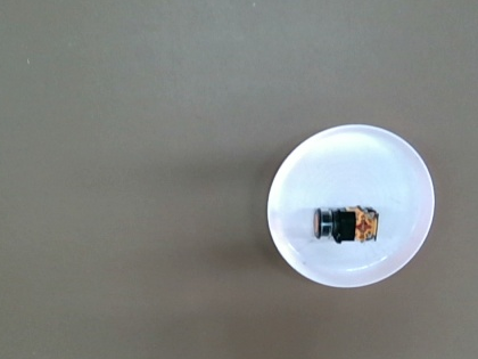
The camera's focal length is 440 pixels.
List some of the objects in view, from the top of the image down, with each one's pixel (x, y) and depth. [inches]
white plate: [341, 165]; 19.2 in
small black bottle: [359, 223]; 18.9 in

